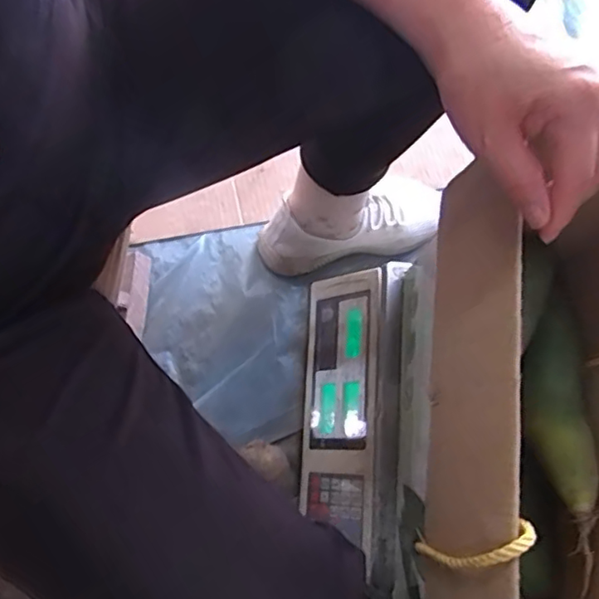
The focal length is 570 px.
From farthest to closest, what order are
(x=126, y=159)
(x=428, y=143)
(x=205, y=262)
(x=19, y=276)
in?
(x=428, y=143) > (x=205, y=262) > (x=126, y=159) > (x=19, y=276)

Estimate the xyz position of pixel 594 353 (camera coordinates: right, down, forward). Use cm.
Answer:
(24.4, 4.9, 50.2)

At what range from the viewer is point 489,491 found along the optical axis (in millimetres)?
323

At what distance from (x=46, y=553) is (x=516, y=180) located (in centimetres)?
32.9

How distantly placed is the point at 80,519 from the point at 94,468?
0.03 metres

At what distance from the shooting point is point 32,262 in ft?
1.09

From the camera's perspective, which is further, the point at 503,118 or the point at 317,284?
the point at 317,284

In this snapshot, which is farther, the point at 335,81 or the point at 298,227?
the point at 298,227

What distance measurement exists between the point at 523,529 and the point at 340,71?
1.146 ft

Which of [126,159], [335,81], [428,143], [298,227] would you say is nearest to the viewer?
[126,159]

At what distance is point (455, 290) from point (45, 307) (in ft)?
0.88

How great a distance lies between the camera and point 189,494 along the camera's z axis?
29.1 centimetres

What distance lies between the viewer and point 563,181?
0.32 meters

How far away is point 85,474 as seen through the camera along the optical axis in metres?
0.30

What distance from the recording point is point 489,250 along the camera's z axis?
0.37 meters

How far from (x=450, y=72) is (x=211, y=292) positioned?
17.92 inches

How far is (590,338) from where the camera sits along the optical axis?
0.51 meters

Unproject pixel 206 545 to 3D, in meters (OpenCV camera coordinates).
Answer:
(-0.047, 0.124, 0.276)

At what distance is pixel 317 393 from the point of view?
2.183 feet

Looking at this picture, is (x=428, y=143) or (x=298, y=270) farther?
(x=428, y=143)

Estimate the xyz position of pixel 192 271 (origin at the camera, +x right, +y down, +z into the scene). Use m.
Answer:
(-0.140, -0.032, 0.727)

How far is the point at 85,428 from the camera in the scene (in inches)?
12.13
